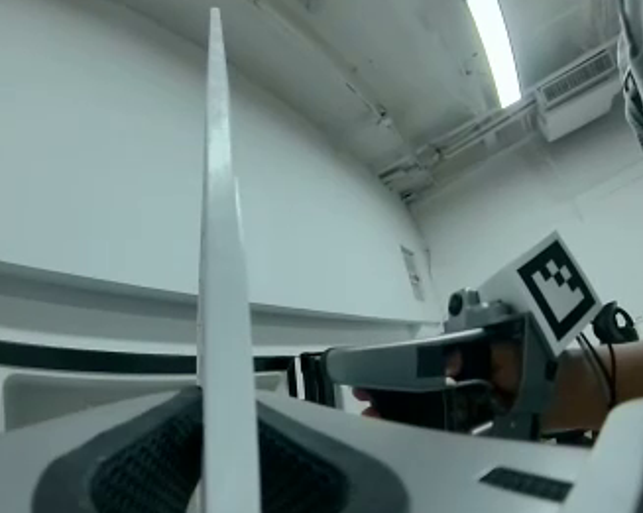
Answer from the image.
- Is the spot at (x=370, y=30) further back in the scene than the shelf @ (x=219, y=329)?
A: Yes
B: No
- A
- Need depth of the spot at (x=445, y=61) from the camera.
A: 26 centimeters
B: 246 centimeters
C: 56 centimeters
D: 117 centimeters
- B
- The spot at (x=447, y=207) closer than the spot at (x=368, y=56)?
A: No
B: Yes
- A
